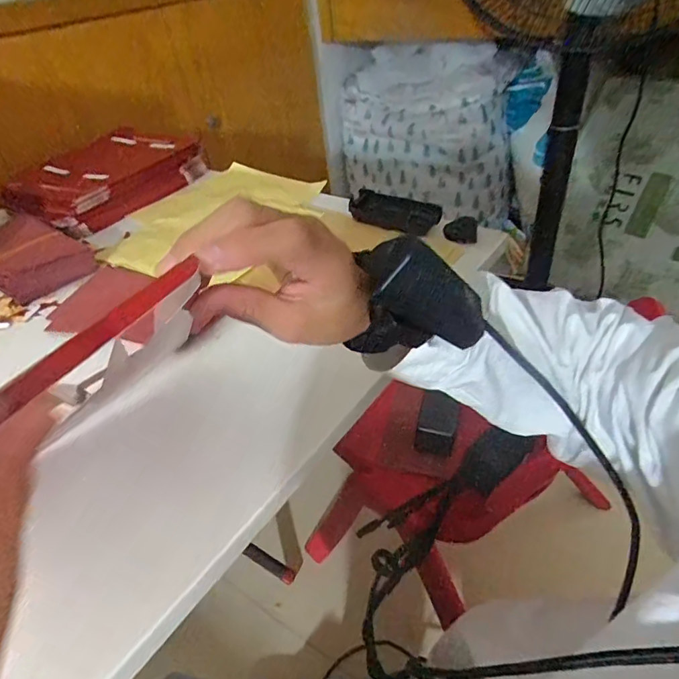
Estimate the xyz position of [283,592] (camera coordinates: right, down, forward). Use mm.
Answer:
(-93, 419, 789)

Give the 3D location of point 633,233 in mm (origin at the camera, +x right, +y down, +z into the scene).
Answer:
(657, -236, 1067)

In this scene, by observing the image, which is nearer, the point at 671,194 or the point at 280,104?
the point at 671,194

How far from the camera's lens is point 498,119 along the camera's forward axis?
1.228m

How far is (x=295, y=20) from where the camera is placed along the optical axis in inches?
42.68

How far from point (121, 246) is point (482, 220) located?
42.79 inches

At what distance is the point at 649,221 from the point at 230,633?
1.154 m

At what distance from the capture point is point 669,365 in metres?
0.259

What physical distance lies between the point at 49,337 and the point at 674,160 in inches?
45.47

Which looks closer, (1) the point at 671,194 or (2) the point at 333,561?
(2) the point at 333,561

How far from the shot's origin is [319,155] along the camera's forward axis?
1364 mm

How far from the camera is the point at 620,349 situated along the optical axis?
294 mm

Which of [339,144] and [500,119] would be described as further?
[339,144]

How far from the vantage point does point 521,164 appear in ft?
4.558

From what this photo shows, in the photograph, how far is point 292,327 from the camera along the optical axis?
0.237 metres

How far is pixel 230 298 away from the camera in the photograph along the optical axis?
0.709ft

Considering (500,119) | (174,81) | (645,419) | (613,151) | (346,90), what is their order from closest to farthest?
(645,419), (174,81), (613,151), (500,119), (346,90)

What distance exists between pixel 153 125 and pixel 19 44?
279 mm

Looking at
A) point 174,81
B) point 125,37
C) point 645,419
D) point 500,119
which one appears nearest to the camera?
point 645,419

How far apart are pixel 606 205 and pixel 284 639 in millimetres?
1116

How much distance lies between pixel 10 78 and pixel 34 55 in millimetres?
55

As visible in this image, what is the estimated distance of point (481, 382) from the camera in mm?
302

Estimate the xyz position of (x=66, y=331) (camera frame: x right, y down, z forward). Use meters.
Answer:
(-0.281, -0.009, 0.491)
